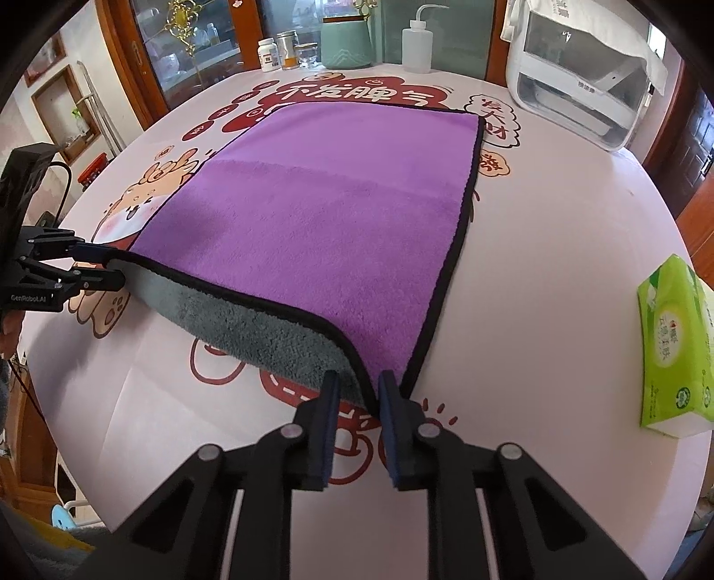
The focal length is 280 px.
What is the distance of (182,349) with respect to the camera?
0.158 metres

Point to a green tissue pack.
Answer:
[678,348]

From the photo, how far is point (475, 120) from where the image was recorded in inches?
9.98

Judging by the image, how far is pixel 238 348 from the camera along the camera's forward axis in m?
0.150

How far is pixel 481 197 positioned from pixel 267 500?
0.247 m

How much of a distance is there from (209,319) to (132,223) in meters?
0.220

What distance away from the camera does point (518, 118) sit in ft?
0.980

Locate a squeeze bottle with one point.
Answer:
(415, 45)

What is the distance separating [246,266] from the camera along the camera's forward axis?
0.590ft

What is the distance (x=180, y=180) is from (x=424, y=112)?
313 mm

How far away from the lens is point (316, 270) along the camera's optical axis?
0.174 metres

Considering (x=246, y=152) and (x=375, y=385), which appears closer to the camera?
(x=375, y=385)

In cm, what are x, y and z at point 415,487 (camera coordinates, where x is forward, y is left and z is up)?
(6.5, -1.7, -5.2)

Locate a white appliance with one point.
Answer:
(580,85)

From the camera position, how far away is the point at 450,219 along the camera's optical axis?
189 mm

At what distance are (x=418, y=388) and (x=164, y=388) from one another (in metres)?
0.165

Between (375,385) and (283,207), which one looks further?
(283,207)

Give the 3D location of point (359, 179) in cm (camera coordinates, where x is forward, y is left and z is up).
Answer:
(21.3, -0.1, 10.8)

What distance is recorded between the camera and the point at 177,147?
30.9 centimetres

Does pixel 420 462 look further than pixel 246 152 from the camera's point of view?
No
